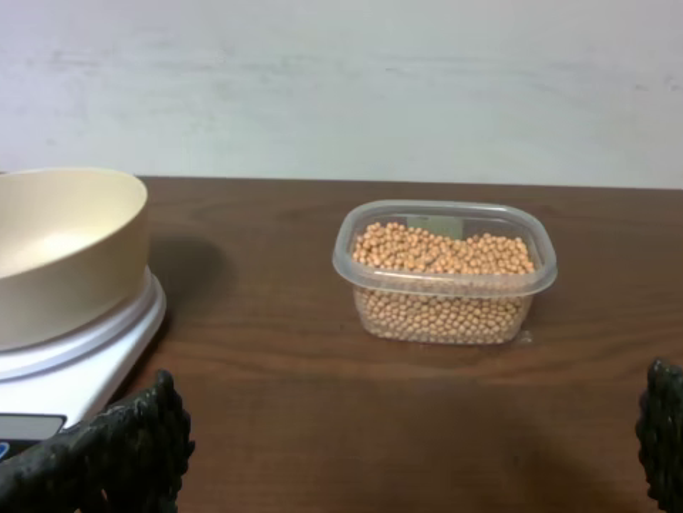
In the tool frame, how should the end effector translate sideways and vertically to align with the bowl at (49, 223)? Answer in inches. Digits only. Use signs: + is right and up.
(-11, -2)

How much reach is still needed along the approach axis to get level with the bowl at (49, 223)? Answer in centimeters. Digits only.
27

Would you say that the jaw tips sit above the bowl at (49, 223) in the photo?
no

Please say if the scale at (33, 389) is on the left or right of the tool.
left

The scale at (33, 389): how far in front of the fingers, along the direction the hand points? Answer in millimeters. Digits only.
148

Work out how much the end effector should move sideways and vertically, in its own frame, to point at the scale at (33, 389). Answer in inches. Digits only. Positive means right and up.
(-9, -5)

